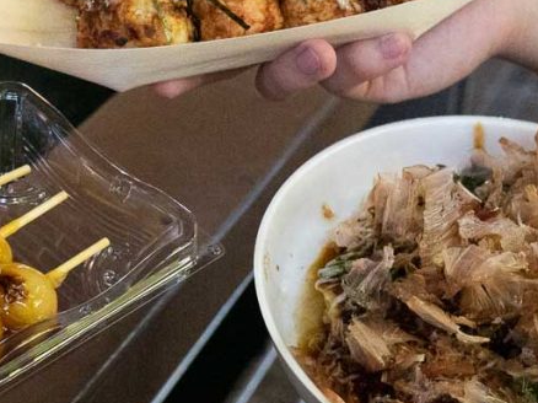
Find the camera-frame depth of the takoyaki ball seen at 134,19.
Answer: 0.416 m
